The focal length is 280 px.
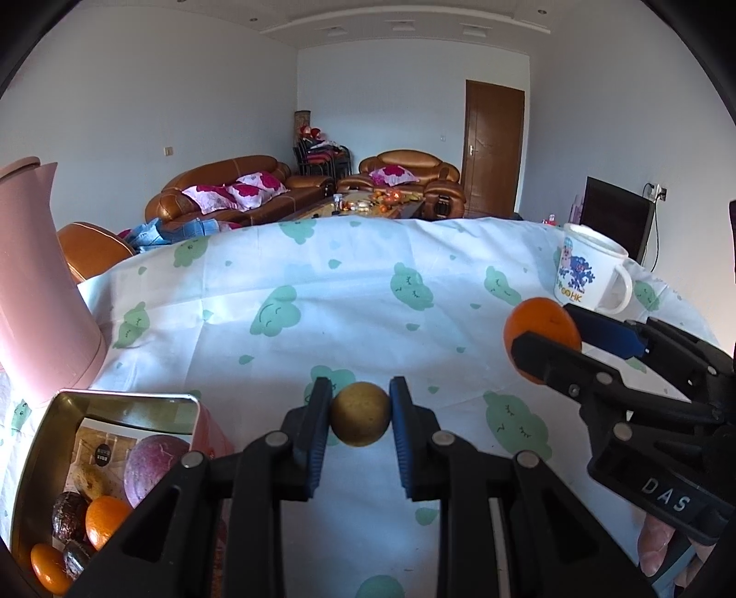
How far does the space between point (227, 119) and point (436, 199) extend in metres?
2.626

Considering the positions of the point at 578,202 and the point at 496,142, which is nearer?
the point at 578,202

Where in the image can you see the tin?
(115, 400)

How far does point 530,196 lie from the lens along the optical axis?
124.24 inches

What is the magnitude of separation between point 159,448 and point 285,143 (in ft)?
14.658

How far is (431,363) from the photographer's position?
0.217 m

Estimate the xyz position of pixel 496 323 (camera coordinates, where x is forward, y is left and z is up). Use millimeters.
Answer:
(262, -138, -8)

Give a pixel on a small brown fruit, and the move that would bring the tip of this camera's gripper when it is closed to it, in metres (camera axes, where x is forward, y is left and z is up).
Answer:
(360, 420), offset (-0.032, 0.000, -0.004)

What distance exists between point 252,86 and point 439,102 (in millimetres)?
2565

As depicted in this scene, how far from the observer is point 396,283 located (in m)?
0.310

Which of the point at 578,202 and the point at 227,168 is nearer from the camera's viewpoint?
the point at 578,202

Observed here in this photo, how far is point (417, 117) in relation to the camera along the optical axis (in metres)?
3.232

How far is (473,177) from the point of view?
3.522 meters

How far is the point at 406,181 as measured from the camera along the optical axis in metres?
3.061

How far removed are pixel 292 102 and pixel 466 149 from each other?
9.034 feet

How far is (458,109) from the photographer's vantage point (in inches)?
118.57

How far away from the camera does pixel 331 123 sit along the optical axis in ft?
11.784

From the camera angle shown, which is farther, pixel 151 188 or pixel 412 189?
pixel 412 189

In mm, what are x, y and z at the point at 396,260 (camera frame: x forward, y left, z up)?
(317, -42, 63)
